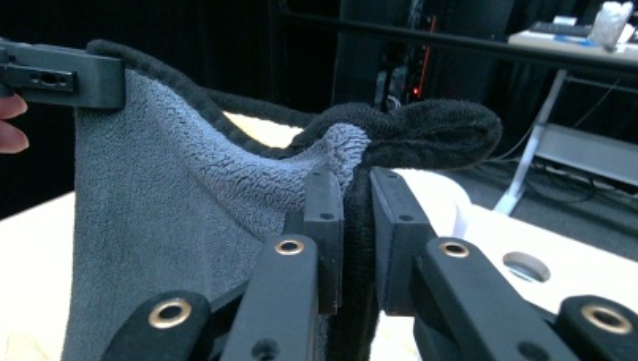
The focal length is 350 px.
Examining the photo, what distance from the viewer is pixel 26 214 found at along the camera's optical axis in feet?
1.471

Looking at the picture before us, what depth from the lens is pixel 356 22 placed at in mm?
1177

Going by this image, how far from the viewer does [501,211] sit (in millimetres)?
1457

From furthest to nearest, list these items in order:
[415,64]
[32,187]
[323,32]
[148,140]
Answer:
[415,64], [323,32], [32,187], [148,140]

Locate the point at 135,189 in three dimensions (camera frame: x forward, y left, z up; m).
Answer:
(0.165, 0.088, -0.004)

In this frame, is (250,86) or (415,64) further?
(415,64)

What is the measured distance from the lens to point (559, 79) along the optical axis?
4.212ft

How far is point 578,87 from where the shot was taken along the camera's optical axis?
4.848 ft

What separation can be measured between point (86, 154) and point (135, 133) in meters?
0.029

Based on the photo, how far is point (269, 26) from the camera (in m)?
1.393

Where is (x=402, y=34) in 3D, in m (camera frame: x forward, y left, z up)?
(1.078, -0.264, 0.460)

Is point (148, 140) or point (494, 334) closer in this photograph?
point (494, 334)

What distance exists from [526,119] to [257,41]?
1.378m

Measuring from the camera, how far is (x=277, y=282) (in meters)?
0.059

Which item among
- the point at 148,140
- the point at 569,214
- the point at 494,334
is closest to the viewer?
the point at 494,334

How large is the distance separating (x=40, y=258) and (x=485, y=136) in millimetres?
470

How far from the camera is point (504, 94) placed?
5.836 ft

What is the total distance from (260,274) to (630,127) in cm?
197.9

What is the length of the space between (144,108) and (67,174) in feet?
3.769

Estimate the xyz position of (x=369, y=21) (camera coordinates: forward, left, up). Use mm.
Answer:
(1460, -216, 676)

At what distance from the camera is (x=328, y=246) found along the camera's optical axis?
76 mm

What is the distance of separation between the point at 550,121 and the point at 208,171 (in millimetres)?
1610

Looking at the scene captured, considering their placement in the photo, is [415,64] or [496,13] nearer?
[496,13]
